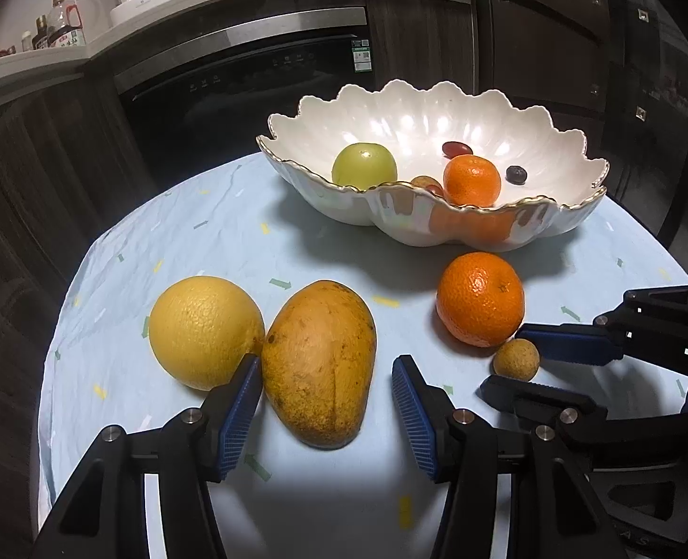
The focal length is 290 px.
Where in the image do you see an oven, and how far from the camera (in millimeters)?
(247,84), 508 millimeters

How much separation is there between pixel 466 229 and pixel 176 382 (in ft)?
0.56

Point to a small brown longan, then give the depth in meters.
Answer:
(516, 359), 0.111 meters

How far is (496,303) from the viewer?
11.6 cm

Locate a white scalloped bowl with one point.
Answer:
[426, 231]

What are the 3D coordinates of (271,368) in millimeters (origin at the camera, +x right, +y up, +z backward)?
(-28, -35, -106)

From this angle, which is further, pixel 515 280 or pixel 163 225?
pixel 163 225

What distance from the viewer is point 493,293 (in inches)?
4.62

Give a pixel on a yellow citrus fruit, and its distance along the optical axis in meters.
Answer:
(204, 330), 0.101 meters

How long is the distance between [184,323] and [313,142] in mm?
214

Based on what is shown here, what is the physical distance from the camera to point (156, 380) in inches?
5.30

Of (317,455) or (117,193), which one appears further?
(117,193)

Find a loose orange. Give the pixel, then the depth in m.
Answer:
(481, 299), 0.117 m

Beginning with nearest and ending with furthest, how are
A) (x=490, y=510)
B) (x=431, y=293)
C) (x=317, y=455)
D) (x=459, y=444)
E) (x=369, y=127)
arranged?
(x=490, y=510) < (x=459, y=444) < (x=317, y=455) < (x=431, y=293) < (x=369, y=127)

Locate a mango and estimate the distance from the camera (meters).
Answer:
(320,363), 0.105 meters

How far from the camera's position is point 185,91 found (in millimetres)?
465

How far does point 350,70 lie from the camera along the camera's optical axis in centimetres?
55.4

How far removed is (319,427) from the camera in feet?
0.32

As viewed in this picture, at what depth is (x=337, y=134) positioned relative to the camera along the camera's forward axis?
0.900ft

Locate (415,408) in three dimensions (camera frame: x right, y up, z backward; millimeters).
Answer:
(24, -42, -87)

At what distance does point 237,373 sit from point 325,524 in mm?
73

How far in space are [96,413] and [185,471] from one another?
13.6 centimetres

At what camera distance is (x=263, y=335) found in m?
0.13
